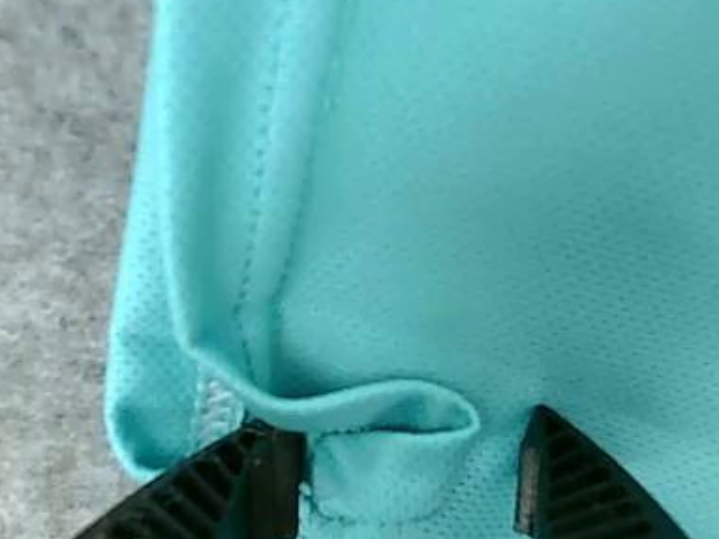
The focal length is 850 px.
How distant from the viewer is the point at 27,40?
0.093m

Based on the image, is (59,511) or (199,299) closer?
(199,299)

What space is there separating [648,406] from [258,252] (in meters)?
0.057

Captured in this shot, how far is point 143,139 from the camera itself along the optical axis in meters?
0.099

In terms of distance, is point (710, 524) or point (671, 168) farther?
point (710, 524)

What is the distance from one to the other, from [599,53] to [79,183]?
61 mm

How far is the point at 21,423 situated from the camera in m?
0.118

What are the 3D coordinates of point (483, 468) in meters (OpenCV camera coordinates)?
(0.018, 0.029, 0.123)

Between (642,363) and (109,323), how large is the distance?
0.230 feet

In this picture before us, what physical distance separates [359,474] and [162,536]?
0.034 meters

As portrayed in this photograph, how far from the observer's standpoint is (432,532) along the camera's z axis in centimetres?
12.8

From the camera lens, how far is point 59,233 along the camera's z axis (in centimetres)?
10.4

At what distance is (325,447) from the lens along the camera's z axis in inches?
4.67

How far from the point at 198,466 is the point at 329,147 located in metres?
0.044

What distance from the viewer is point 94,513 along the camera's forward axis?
126 millimetres

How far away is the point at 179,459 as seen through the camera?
0.388ft

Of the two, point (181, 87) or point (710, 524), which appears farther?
point (710, 524)

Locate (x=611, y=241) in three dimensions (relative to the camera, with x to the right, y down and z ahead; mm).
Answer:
(30, -3, 105)

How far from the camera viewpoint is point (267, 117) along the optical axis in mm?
95

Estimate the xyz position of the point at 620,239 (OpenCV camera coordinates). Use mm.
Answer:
(31, -4, 105)

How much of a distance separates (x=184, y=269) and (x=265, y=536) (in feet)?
0.131
